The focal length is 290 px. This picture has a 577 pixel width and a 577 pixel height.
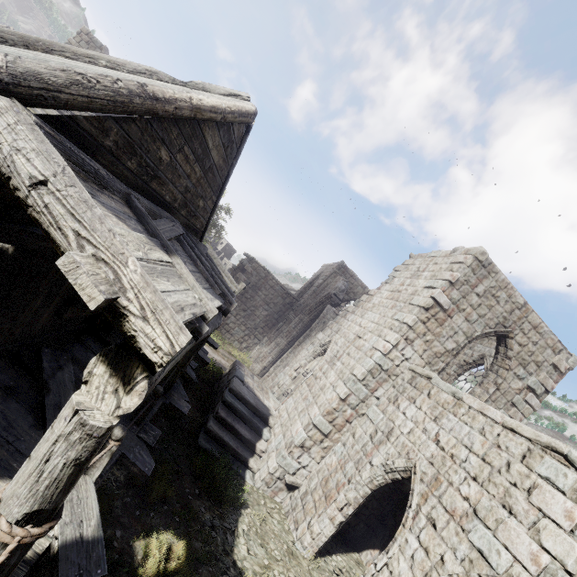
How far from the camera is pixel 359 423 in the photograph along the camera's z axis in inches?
385

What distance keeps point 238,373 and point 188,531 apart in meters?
7.19

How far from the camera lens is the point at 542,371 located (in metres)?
10.7

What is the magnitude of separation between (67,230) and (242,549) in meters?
7.34

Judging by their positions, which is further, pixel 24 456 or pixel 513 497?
pixel 513 497

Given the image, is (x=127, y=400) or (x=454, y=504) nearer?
(x=127, y=400)

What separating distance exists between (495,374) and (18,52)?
13617 millimetres

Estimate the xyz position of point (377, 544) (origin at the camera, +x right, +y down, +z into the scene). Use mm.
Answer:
(2960, 8516, 9706)

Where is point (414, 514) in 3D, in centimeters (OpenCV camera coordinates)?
(271, 486, 628)

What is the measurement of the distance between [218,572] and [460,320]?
9.58m

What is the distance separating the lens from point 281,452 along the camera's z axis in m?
9.70

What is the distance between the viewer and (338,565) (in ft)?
27.6

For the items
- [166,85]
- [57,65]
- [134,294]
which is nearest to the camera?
[134,294]

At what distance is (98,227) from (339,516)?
899cm

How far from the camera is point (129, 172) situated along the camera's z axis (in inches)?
186

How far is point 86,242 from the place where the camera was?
91.2 inches

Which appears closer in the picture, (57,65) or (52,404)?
(57,65)

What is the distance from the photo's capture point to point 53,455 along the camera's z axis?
2.27m

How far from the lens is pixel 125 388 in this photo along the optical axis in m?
2.53

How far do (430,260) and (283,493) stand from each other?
1035cm

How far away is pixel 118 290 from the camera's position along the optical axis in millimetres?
2346

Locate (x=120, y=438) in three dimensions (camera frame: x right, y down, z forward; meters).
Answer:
(-2.25, 2.01, 3.93)

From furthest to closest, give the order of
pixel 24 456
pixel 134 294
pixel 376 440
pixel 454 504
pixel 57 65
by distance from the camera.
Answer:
pixel 376 440, pixel 454 504, pixel 24 456, pixel 57 65, pixel 134 294
